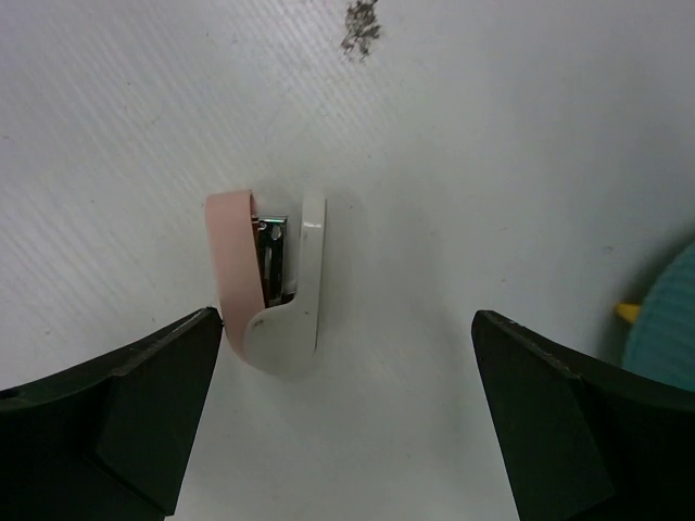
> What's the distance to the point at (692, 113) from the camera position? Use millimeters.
Somewhere near 178mm.
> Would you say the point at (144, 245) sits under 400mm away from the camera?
yes
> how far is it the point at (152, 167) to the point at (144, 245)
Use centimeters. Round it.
That's roughly 3cm.
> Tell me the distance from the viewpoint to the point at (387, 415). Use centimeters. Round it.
Looks like 19cm.
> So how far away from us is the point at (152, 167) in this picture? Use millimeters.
I'd say 160mm.
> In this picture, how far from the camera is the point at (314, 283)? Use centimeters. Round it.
The point at (314, 283) sits about 15cm away.
